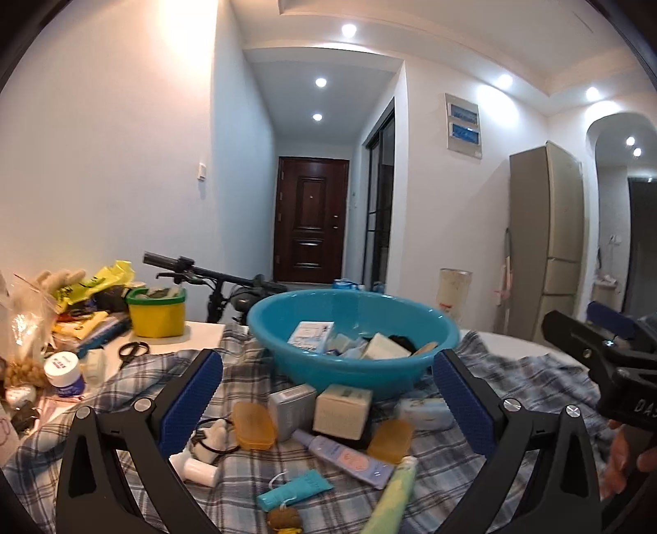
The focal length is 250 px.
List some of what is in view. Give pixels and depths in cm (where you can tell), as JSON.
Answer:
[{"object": "white jar", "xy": [63, 370]}, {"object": "cream box", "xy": [343, 409], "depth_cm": 22.9}, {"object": "bicycle handlebar", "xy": [205, 273], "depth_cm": 66.8}, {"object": "blue basin", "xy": [353, 370], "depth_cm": 24.7}, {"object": "yellow tub", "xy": [156, 311], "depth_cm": 42.0}, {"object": "grey box", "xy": [291, 406], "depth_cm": 23.2}]

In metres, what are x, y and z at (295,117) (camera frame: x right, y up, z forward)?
(-0.442, 2.143, 2.881)

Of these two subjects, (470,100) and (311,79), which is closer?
(470,100)

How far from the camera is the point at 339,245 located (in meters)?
4.292

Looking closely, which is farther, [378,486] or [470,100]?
[470,100]

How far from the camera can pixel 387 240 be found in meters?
2.531

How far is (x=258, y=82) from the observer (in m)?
1.898

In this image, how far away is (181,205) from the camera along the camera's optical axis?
104.2cm

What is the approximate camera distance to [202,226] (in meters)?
1.333

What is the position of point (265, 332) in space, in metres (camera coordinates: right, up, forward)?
(-0.081, -0.071, 0.312)

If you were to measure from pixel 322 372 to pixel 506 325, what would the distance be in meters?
1.929

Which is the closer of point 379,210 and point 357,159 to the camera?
point 379,210

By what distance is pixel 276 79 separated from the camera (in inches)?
73.01

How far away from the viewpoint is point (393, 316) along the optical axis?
1.704 feet

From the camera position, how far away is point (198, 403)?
0.264ft

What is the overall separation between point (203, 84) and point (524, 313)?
251.3cm

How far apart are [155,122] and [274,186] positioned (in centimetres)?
335.3

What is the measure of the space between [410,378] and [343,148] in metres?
4.310
